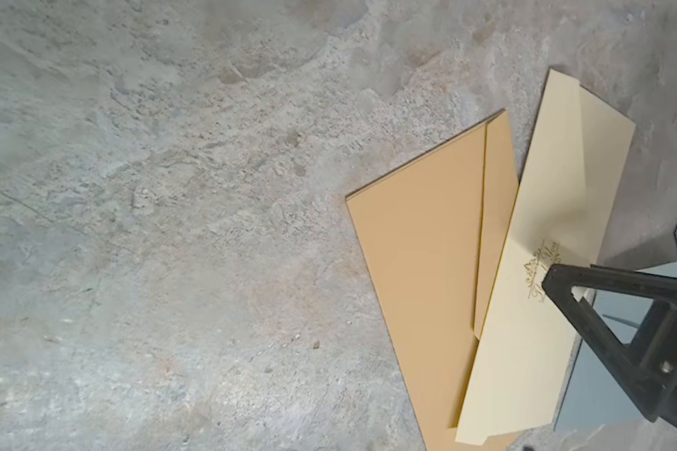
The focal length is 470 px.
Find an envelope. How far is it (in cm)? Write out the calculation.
Location: (582, 133)
Opposite edges: (501, 434), (593, 95)
Apparent size = √((593 − 501)² + (434 − 95)²) = 351 px
True size ≈ 22.5 cm
Distance from the camera = focal length × true size / apparent size = 470 × 22.5 / 351 = 30.1 cm
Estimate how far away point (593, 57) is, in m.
0.303
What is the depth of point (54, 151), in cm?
15.4
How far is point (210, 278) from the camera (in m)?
0.192
